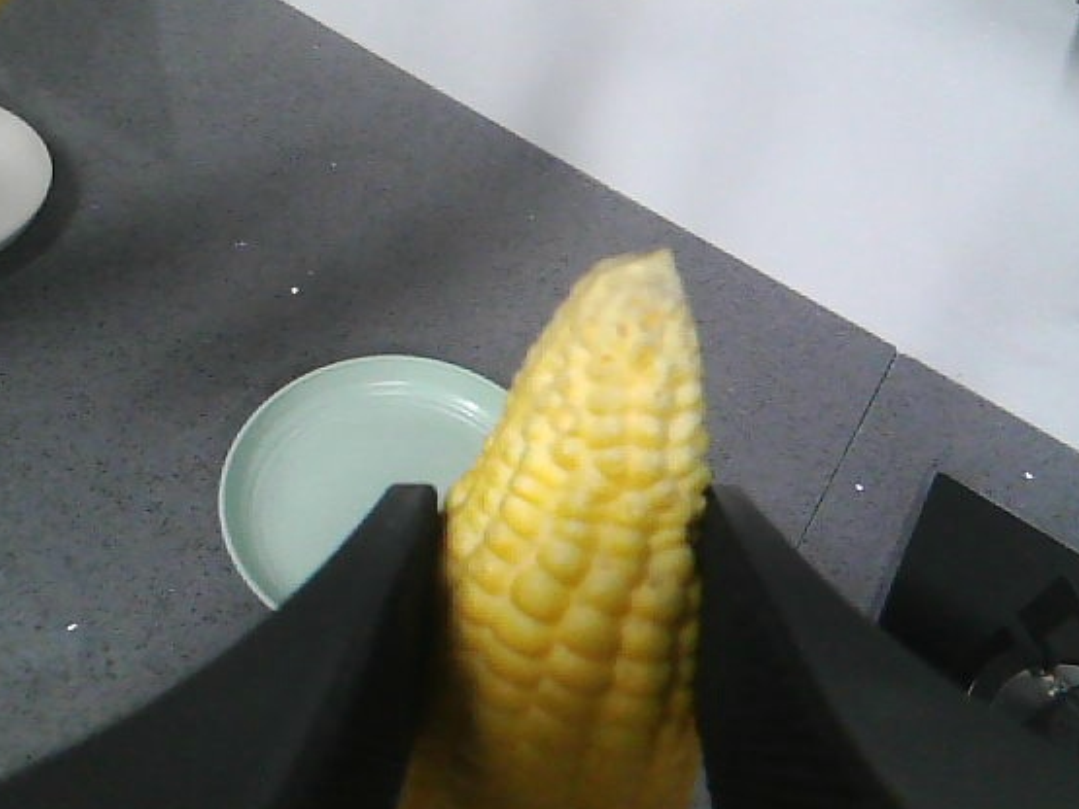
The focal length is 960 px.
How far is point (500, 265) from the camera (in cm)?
73.8
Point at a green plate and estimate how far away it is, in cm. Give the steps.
Location: (364, 424)
Edge pixels: (223, 533), (472, 372)
Size in pixels = sqrt((472 - 223)^2 + (533 - 372)^2) = 297 px
Physical size ≈ 18.0 cm
Depth = focal length * physical size / size in pixels = 960 * 18.0 / 297 = 58.2 cm
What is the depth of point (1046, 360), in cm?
71.9
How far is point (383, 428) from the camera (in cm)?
59.9
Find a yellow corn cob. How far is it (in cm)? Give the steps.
Location: (562, 714)
Edge pixels: (448, 528), (689, 537)
Size in pixels = sqrt((689 - 448)^2 + (537 - 528)^2) = 241 px
Physical size ≈ 2.8 cm
Depth = focal length * physical size / size in pixels = 960 * 2.8 / 241 = 11.2 cm
